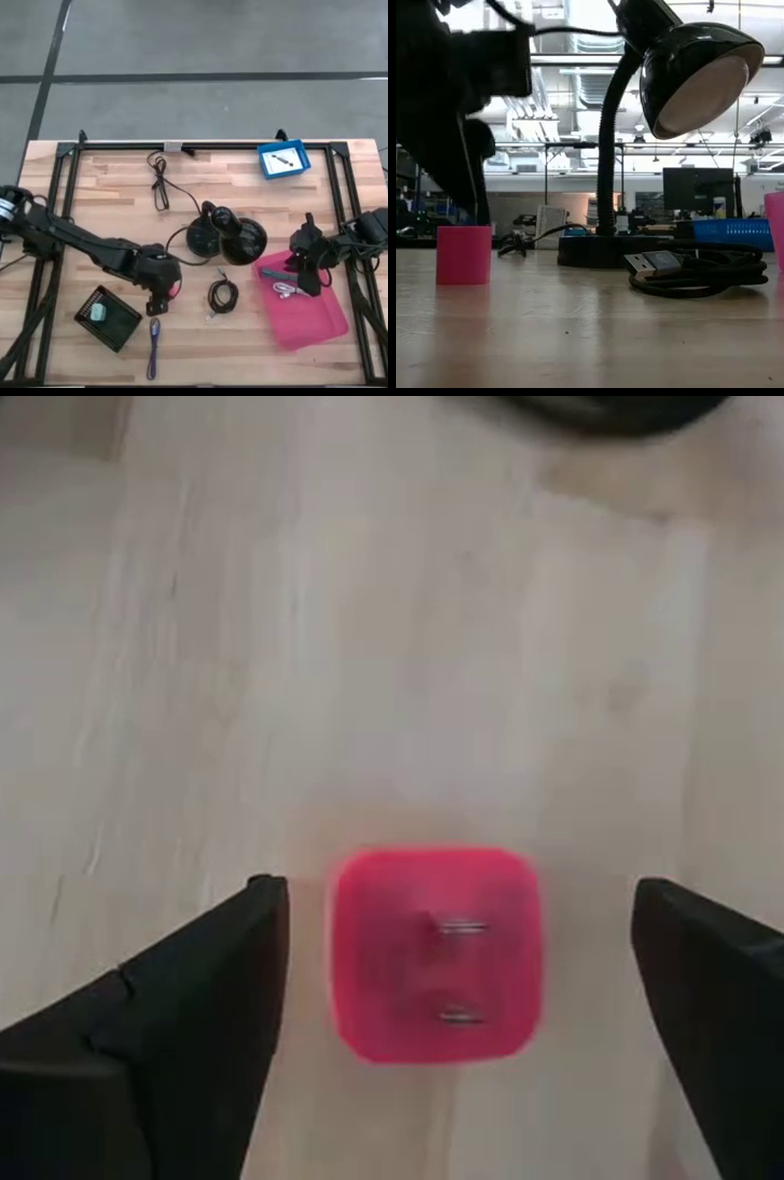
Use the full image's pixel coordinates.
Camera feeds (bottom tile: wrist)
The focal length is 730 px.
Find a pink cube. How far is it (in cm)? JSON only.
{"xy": [439, 949], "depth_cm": 11.2}
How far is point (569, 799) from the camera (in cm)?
15.5
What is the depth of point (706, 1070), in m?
0.09
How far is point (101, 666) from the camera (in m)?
0.14
